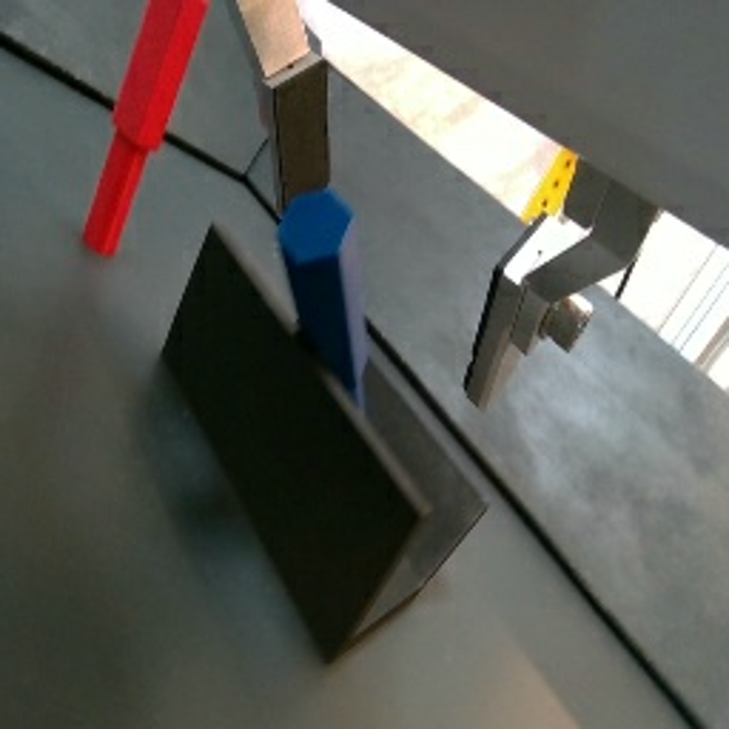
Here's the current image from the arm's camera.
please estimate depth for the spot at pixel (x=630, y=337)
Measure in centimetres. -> Estimated at 39 cm.
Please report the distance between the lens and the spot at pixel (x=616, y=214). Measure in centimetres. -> Estimated at 8 cm.
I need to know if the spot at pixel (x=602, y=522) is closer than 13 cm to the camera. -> No.
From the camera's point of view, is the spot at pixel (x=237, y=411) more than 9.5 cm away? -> Yes.
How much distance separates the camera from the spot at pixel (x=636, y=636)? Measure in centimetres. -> The depth is 29 cm.
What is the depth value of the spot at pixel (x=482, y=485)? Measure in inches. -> The depth is 13 in.
